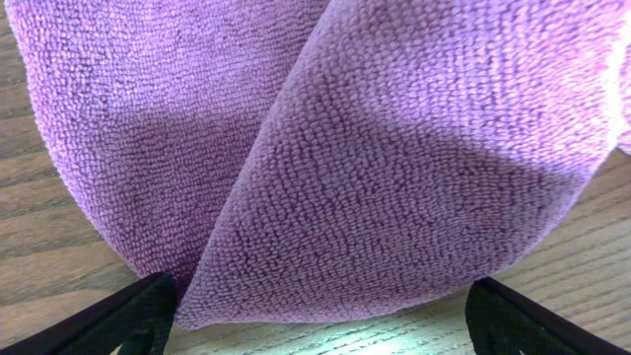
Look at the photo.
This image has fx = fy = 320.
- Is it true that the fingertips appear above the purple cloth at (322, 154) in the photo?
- No.
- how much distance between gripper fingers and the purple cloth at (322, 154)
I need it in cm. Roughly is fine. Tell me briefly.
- Roughly 4 centimeters.
